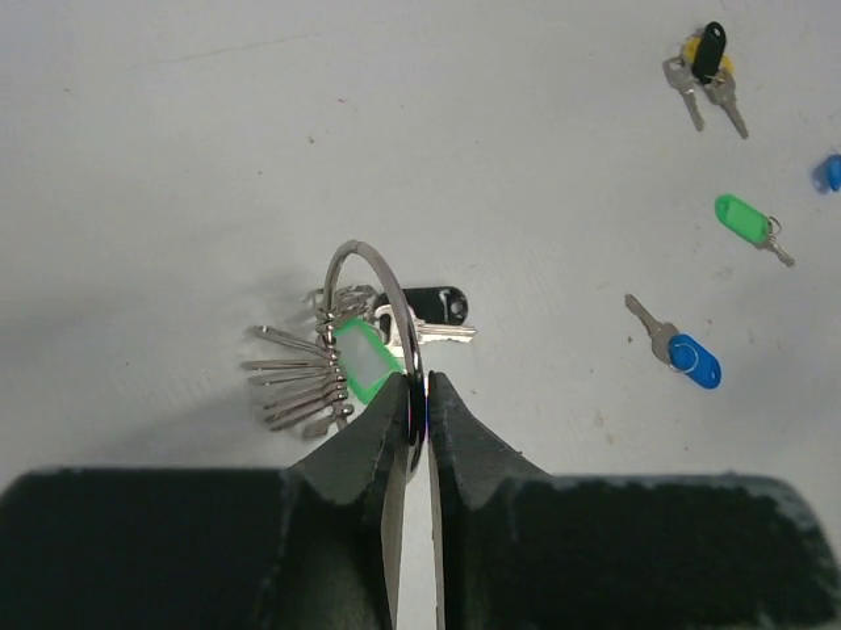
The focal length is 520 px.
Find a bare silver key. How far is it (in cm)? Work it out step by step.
Position in the image: (678, 75)
Edge pixels: (672, 58), (703, 128)
Span in pixels = √((703 - 672)² + (128 - 58)²) = 77 px
Real span ≈ 5.2 cm
Depth = focal length × real span / span in pixels = 520 × 5.2 / 77 = 35.1 cm
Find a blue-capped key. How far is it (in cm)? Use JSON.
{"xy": [693, 361], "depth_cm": 31.6}
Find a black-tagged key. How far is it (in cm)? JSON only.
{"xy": [714, 40], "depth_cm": 35.7}
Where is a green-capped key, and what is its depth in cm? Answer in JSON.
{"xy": [733, 213], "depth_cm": 35.3}
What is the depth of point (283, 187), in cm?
23.3
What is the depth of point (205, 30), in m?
0.227
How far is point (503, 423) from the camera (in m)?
0.265
